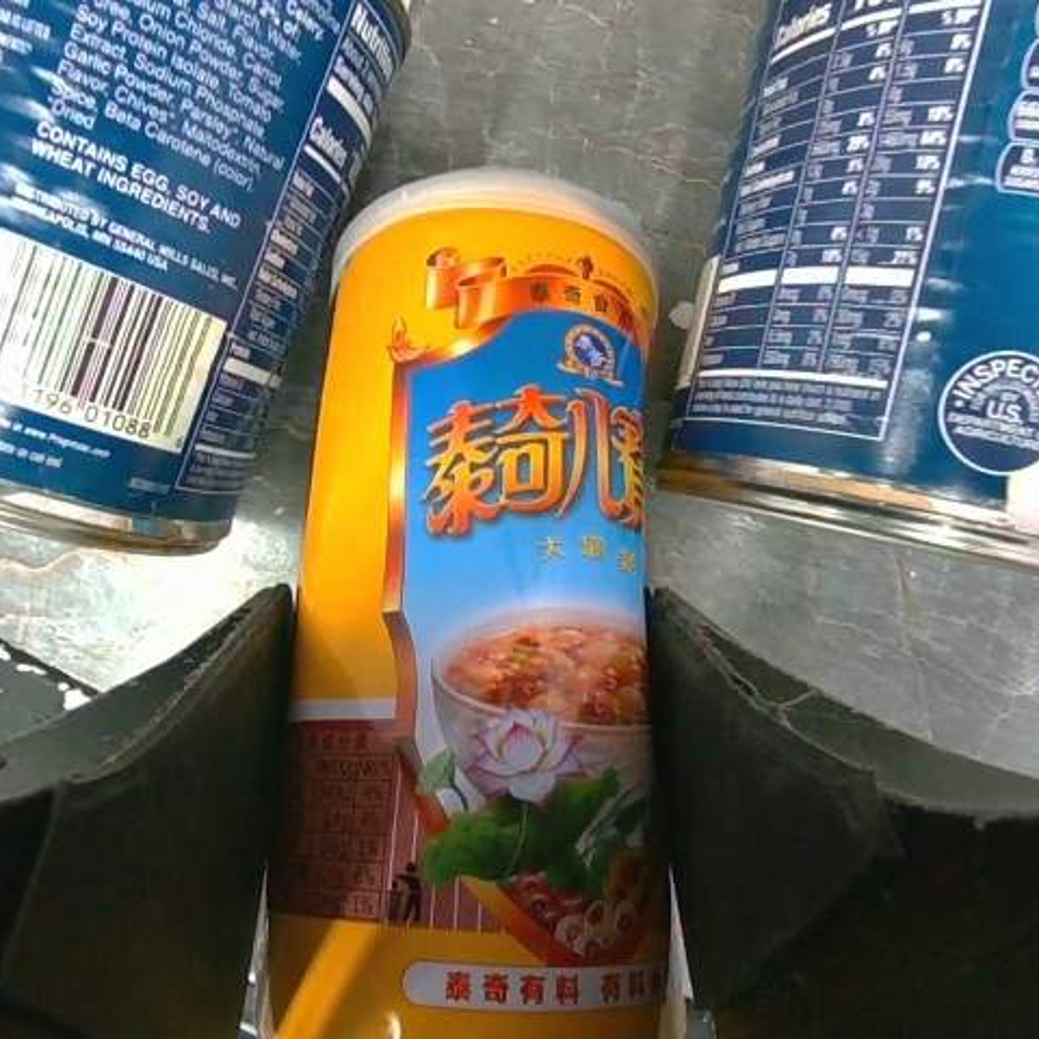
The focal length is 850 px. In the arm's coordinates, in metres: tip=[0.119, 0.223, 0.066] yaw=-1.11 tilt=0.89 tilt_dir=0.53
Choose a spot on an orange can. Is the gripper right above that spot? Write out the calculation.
Orange can: at (470, 866)
Going straight down, the gripper lands at: (467, 617)
Gap right in the image ≈ 0.004 m
Gap up in the image ≈ -0.025 m
Image right, in the arm's axes = (cos(yaw), sin(yaw)) = (cos(-1.11), sin(-1.11)) = (0.445, -0.896)
Image up, in the arm's axes = (-sin(yaw), cos(yaw)) = (0.896, 0.445)
Move = gap right × image right + gap up × image up = 0.004 × (0.445, -0.896) + (-0.025) × (0.896, 0.445) = (-0.021, -0.015) m
New position = tip + move = (0.119, 0.223) + (-0.021, -0.015) = (0.098, 0.208) m
Distance to move = √((-0.021)² + (-0.015)²) = 0.026 m
Lined up (within 0.02 m)? 0.026 ≥ 0.02, so no
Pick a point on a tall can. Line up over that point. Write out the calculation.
Tall can: at (91, 195)
Going straight down, the gripper lands at: (467, 617)
Gap right in the image ≈ -0.057 m
Gap up in the image ≈ 0.067 m
Image right, in the arm's axes = (cos(yaw), sin(yaw)) = (cos(-1.11), sin(-1.11)) = (0.445, -0.896)
Image up, in the arm's axes = (-sin(yaw), cos(yaw)) = (0.896, 0.445)
Move = gap right × image right + gap up × image up = -0.057 × (0.445, -0.896) + 0.067 × (0.896, 0.445) = (0.035, 0.081) m
New position = tip + move = (0.119, 0.223) + (0.035, 0.081) = (0.154, 0.304) m
Distance to move = √(0.035² + 0.081²) = 0.088 m
Lined up to begin with (within 0.02 m)? 0.088 ≥ 0.02, so no
